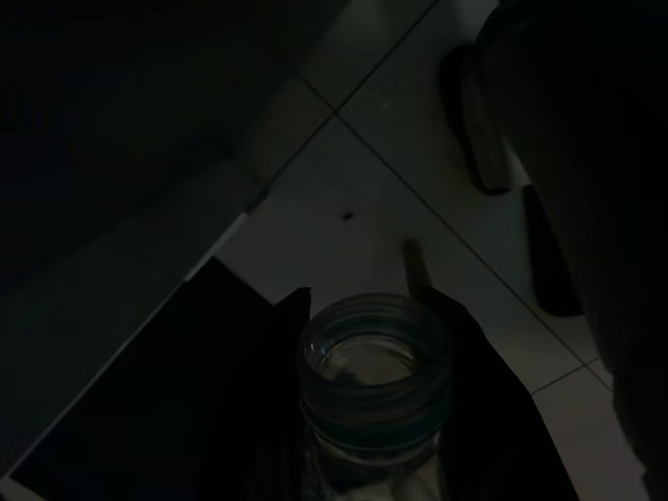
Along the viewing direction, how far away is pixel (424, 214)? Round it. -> 25 inches
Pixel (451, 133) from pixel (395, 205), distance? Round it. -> 5 inches
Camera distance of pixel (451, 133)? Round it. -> 22 inches
